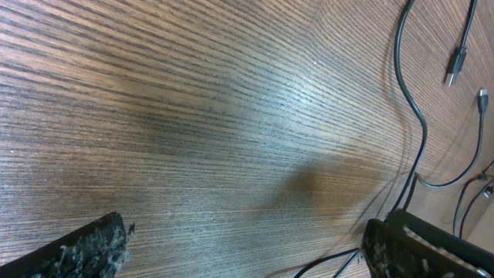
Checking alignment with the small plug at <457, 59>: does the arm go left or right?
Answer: Right
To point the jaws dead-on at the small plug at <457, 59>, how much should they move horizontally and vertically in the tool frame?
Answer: 18.7 cm right, 4.0 cm up
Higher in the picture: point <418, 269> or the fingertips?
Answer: The fingertips
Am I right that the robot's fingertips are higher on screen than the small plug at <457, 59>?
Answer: No
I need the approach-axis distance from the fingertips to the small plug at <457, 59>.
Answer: 16.0 cm
